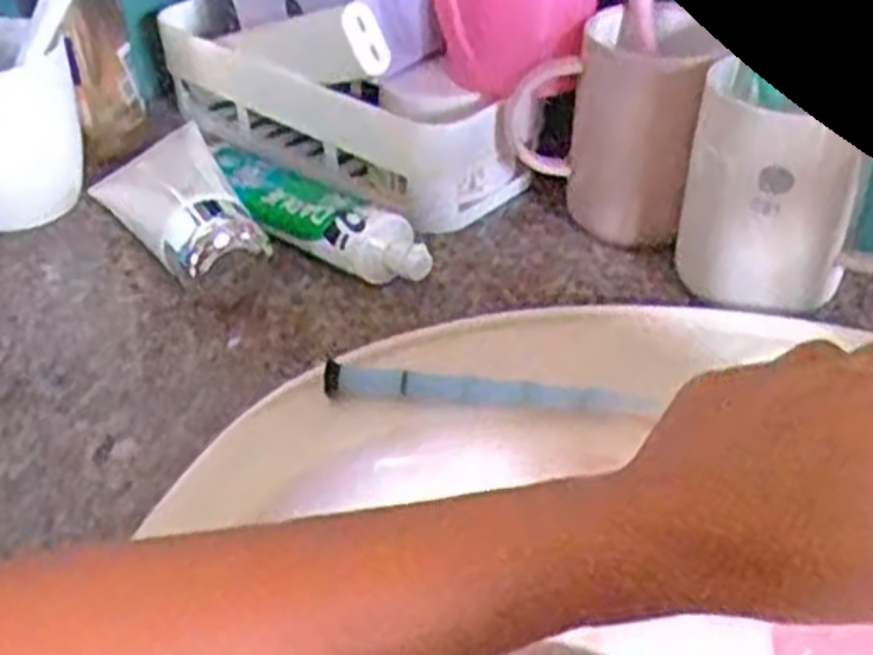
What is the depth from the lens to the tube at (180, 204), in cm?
58.0
